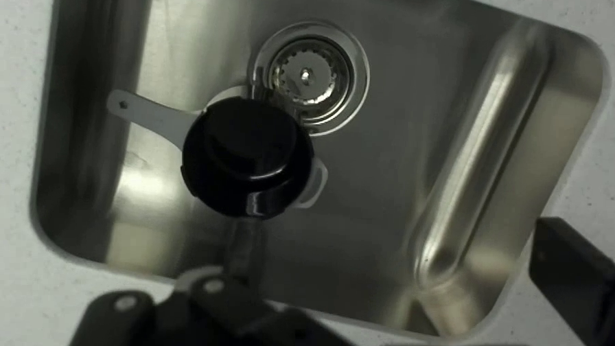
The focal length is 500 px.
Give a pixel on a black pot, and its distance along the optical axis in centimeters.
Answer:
(246, 162), 45.6 centimeters

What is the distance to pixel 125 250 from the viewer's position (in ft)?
1.468

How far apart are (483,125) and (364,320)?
223mm

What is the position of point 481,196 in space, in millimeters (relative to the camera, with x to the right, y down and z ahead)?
(176, 24, 513)

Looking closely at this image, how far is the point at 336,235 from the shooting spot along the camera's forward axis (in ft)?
1.843

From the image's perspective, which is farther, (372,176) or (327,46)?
(372,176)

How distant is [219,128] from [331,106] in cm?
13.8

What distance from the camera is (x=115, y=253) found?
17.01 inches

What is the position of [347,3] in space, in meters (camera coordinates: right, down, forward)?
(0.038, -0.163, 0.483)

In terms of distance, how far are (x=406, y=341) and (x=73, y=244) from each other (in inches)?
11.37

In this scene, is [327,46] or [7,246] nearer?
[7,246]

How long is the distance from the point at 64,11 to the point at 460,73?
356mm

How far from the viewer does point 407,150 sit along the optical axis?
1.752 ft

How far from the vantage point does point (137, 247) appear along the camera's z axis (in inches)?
18.24

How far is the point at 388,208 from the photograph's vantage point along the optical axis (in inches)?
21.82

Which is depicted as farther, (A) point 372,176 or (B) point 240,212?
(A) point 372,176

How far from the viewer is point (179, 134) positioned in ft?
1.443

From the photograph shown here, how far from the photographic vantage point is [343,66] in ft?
1.668
